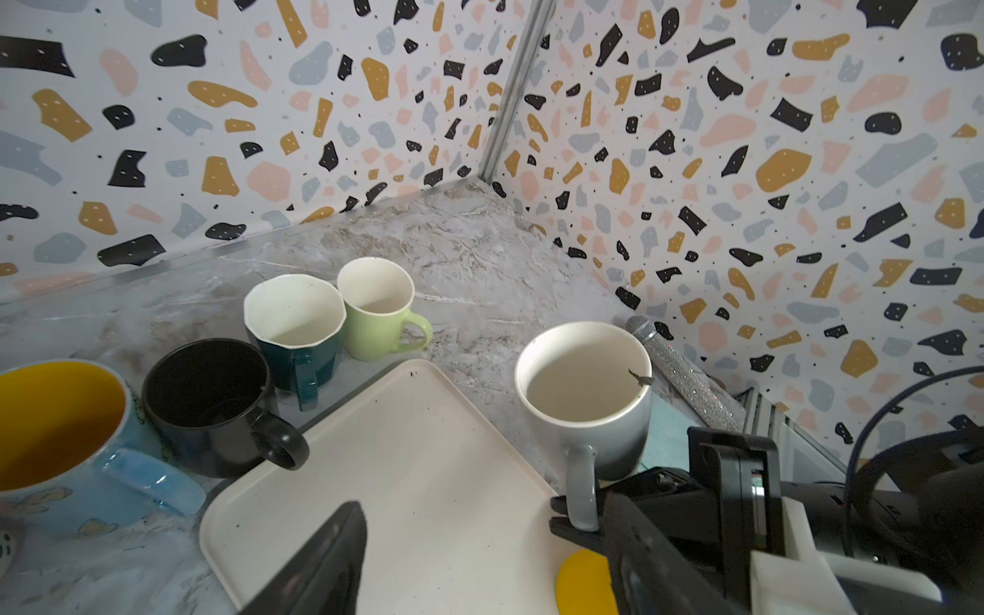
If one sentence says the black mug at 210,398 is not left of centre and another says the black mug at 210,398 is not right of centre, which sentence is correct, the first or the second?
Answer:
the second
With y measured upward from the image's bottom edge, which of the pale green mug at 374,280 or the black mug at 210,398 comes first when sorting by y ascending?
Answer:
the black mug
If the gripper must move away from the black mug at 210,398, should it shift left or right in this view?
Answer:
right
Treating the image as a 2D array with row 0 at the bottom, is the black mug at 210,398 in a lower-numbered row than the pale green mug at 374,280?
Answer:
yes
